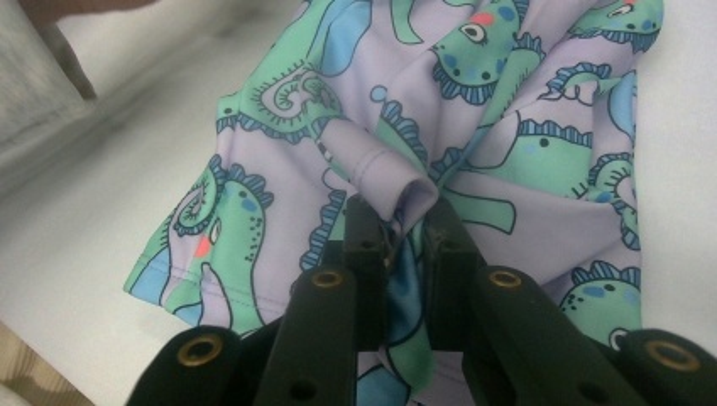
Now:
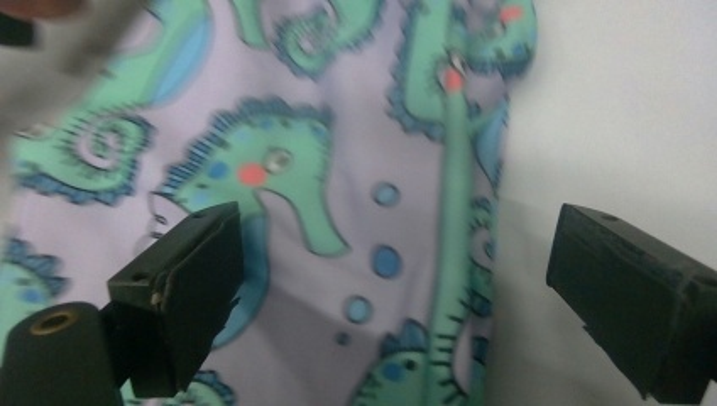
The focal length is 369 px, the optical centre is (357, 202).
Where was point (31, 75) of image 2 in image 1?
[180, 61]
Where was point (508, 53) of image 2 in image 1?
[637, 25]
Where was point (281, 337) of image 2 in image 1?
hidden
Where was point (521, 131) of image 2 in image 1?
[652, 94]
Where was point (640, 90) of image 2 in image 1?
out of view
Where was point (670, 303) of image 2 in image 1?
on the gripper
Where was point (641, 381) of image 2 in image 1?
on the gripper
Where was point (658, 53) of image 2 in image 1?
out of view
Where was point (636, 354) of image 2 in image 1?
on the gripper
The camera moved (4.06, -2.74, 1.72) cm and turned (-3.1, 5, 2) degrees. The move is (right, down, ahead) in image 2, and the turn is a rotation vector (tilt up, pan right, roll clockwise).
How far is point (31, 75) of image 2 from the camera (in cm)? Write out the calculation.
In image 1: (180, 61)
Lens distortion: small
Corrected for the turn = (180, 61) rotated by (3.1, -5, -2) degrees = (128, 37)
Parallax in x = 128 - 31 = 97 px
Pixels from centre = 128 - 357 = -229 px
Depth = (focal length * move right - pixels from centre * move ahead) / parallax = (369 * 4.06 - (-229) * 1.72) / 97 = (1498.14 - (-393.88)) / 97 = 1892.02 / 97 = 19.5 cm
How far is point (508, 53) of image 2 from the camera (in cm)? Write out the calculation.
In image 1: (637, 25)
Lens distortion: small
Corrected for the turn = (637, 25) rotated by (3.1, -5, -2) degrees = (590, 2)
Parallax in x = 590 - 508 = 82 px
Pixels from centre = 590 - 357 = 233 px
Depth = (focal length * move right - pixels from centre * move ahead) / parallax = (369 * 4.06 - 233 * 1.72) / 82 = (1498.14 - 400.76) / 82 = 1097.38 / 82 = 13.4 cm
